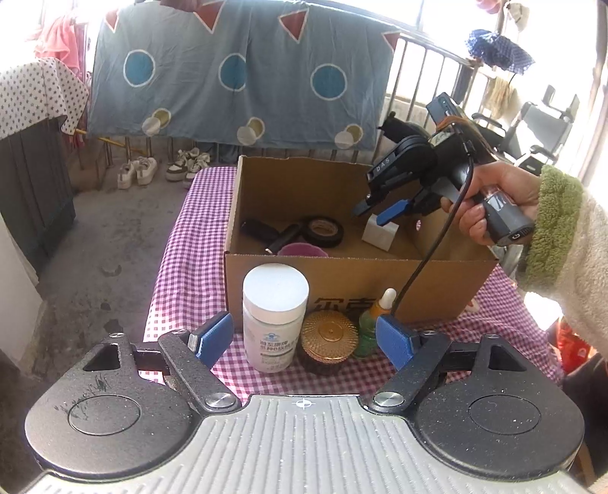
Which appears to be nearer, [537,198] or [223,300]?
[537,198]

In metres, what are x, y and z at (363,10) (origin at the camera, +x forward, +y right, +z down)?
(1.172, 0.335, -1.377)

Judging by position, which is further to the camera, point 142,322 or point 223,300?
point 142,322

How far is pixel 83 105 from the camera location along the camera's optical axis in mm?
817

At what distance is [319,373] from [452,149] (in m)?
0.252

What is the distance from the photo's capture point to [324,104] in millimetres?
1420

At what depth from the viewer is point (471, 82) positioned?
1.385m

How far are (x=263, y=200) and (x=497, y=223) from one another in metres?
0.317

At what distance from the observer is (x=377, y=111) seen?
1.480 meters

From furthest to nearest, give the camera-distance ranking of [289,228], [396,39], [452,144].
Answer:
[396,39] → [289,228] → [452,144]

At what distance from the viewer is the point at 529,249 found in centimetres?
19.4

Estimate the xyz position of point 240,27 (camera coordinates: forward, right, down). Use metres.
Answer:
(1.069, -0.321, -1.107)

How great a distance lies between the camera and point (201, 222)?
423 mm

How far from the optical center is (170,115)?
129.9cm

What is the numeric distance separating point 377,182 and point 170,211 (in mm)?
1135

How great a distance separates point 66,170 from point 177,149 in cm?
72.4

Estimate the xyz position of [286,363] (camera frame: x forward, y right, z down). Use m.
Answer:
(0.256, -0.018, 0.108)

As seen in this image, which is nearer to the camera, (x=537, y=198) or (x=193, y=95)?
(x=537, y=198)

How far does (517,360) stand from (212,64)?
1.574 metres

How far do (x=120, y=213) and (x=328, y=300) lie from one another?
1231mm

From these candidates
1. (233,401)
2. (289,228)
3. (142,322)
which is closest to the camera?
(233,401)

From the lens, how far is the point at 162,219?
1129 millimetres

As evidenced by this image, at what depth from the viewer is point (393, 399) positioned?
0.062 meters
